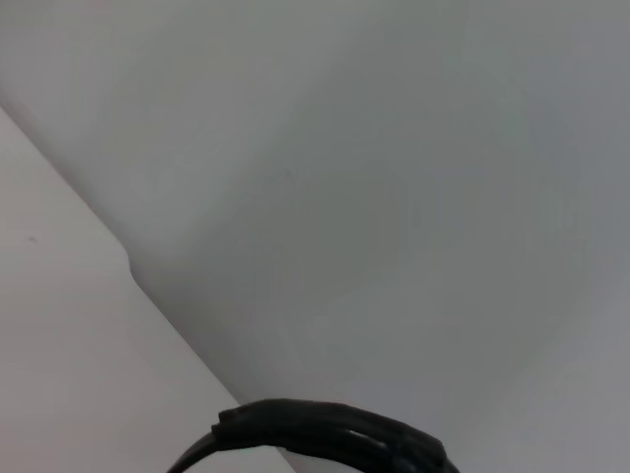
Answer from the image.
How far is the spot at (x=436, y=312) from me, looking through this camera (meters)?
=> 0.446 m.
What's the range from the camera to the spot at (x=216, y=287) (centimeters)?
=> 54.1 cm.
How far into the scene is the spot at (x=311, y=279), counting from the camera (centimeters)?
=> 49.8 cm.
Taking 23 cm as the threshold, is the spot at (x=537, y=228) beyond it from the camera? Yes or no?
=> Yes.
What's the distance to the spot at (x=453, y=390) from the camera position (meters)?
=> 0.434 m.
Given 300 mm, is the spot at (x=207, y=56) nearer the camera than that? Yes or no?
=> No.
